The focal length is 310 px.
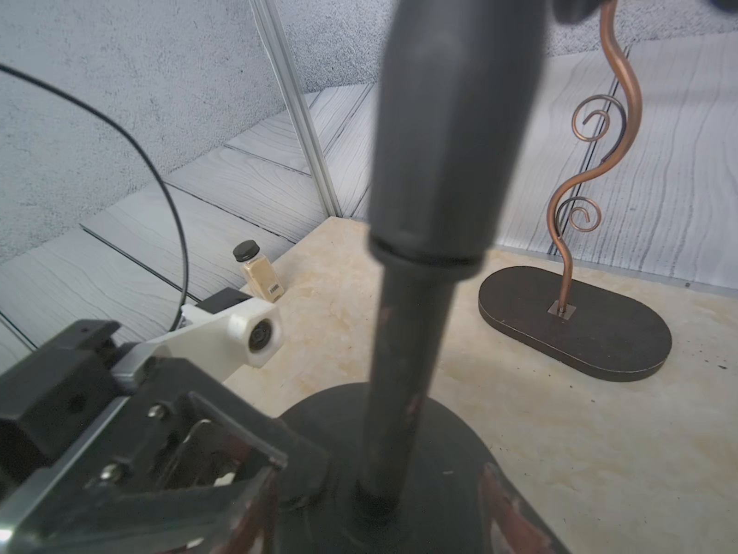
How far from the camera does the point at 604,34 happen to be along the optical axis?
224mm

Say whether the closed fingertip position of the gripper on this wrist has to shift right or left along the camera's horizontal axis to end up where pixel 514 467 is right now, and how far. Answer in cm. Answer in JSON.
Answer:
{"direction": "right", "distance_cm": 13.8}

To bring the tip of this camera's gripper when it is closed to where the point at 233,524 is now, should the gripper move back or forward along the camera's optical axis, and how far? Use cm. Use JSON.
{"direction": "back", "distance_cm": 2.4}

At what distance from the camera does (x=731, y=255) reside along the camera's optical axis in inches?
14.49

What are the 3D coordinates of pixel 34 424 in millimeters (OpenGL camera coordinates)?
(-97, -40, -91)

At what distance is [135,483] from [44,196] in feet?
1.67

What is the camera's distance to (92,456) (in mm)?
98

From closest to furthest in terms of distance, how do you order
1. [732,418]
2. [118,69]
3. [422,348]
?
[422,348] → [732,418] → [118,69]

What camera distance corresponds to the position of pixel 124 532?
0.284ft

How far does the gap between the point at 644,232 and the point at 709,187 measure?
7.8 centimetres

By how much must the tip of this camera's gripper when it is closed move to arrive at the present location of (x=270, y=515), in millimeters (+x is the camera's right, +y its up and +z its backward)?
(-32, -7, 6)

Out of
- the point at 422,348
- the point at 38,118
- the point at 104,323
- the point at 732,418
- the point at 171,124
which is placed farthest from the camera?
the point at 171,124

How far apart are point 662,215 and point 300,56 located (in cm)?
64.3

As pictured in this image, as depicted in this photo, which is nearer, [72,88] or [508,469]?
[508,469]

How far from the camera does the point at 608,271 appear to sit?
44.3 cm

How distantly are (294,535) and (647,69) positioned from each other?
1.678ft

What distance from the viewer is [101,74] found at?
449 mm

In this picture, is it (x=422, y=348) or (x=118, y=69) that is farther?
(x=118, y=69)

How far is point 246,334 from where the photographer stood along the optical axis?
0.18 m

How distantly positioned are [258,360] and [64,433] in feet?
0.31

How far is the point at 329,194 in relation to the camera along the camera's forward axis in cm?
76.4

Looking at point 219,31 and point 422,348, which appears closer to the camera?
point 422,348

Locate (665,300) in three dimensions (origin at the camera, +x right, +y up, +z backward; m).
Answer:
(0.379, -0.028, -0.379)

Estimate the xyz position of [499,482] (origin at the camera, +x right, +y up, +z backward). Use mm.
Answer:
(35, -51, -79)

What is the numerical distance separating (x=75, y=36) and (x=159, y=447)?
1.798 ft

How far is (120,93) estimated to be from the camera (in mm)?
469

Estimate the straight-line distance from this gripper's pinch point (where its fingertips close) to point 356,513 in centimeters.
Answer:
2.5
